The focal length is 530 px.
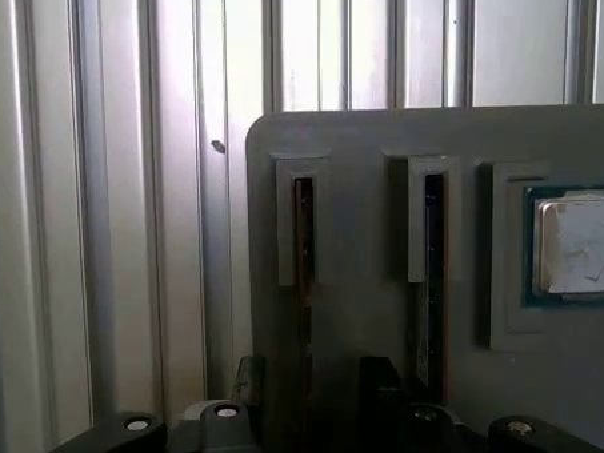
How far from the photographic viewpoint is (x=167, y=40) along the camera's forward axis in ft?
0.544

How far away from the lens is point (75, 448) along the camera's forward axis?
9.4 centimetres

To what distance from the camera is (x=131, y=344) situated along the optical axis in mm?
177

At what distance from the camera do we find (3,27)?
0.162 meters

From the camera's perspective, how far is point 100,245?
6.84 inches

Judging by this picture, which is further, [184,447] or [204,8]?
[204,8]

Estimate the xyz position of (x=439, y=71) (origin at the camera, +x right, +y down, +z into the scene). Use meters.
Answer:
(0.044, -0.050, 0.171)

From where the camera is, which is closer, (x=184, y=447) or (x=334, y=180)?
(x=184, y=447)

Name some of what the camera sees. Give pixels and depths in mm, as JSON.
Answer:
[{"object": "grey holder", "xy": [376, 148], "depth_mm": 165}, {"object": "table", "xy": [4, 155], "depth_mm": 167}, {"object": "ram", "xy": [303, 228], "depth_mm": 158}, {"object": "processor", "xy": [586, 240], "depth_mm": 162}]

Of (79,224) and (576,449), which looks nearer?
(576,449)

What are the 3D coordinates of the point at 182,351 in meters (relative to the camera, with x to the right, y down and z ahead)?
(-0.041, 0.042, 0.178)

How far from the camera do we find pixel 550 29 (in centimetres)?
17.1

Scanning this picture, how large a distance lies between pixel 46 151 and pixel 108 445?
0.359 feet

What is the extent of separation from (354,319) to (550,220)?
0.217 feet

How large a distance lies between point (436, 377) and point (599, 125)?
93 mm

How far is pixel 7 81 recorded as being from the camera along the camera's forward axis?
0.538 ft

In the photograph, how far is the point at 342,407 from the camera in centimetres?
17.8

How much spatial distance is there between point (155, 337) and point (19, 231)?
5.8cm
